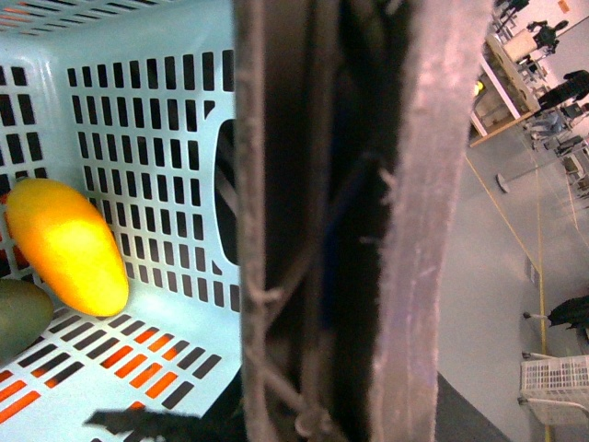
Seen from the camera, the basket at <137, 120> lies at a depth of 26.1 cm.
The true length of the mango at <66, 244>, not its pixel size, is 12.2 cm.
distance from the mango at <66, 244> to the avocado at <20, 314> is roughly 5.6 cm
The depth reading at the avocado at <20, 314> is 25.1 cm.
